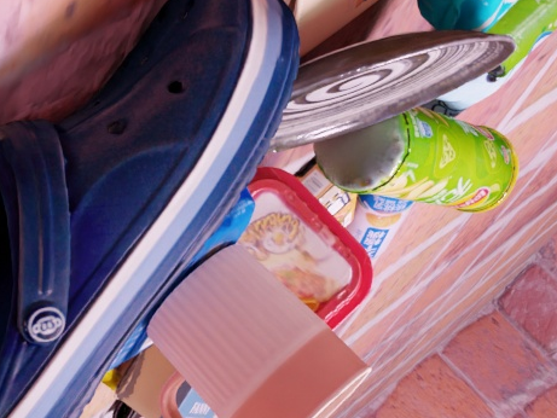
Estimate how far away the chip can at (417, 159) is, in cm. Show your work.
Edges: (315, 145), (518, 177)
Actual span across the view ≈ 15.1 cm
Apparent span = √((518 - 315)² + (177 - 145)²) = 206 px
Focal length ≈ 1110 px
Distance = focal length · actual span / apparent span = 1110 · 15.1 / 206 = 81.4 cm
